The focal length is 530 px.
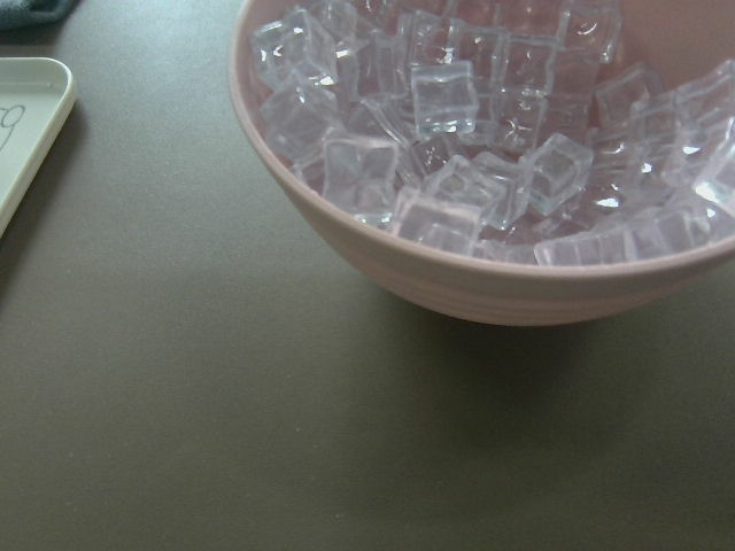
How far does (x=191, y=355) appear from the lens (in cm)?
23.1

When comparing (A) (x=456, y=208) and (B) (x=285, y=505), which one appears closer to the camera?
(A) (x=456, y=208)

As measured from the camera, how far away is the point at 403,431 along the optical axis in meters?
0.207

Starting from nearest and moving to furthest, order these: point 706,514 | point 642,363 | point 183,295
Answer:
point 706,514 → point 642,363 → point 183,295

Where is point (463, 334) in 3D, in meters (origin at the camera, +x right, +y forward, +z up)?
(0.040, 0.226, -0.024)

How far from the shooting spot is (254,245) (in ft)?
0.845

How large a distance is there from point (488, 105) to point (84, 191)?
211 mm

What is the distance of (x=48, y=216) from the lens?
10.89 inches

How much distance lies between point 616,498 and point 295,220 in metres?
0.179

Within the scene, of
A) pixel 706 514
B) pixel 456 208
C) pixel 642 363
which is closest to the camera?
pixel 456 208

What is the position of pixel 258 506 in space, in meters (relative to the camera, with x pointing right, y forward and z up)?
(-0.040, 0.197, -0.084)

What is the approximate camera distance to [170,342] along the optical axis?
0.770ft

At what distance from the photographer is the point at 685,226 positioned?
0.162 m

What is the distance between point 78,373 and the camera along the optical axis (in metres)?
0.230

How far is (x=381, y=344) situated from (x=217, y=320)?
0.244 ft

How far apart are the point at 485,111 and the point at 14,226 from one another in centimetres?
24.1

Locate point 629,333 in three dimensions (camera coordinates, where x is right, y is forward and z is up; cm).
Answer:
(10.8, 22.0, -2.3)

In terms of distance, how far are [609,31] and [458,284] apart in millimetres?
167

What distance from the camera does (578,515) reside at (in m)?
0.188

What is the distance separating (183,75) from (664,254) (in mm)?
286

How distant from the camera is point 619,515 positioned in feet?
0.613

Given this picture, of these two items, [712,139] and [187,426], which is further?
[187,426]

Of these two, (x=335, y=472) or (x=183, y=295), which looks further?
(x=183, y=295)
